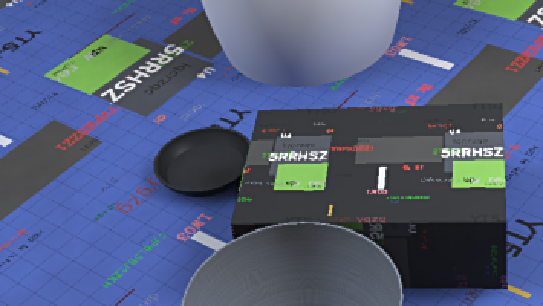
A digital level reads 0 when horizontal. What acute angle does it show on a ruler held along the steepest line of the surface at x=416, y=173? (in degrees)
Approx. 0°
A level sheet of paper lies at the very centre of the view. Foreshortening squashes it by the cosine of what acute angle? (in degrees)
Approx. 52°
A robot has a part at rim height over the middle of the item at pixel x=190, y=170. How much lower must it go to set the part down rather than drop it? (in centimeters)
Approx. 1.1 cm
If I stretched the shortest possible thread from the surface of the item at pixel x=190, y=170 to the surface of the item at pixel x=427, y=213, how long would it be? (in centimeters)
Approx. 1.2 cm
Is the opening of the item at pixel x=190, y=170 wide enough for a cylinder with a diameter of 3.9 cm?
Yes
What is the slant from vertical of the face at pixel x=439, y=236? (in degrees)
Approx. 0°
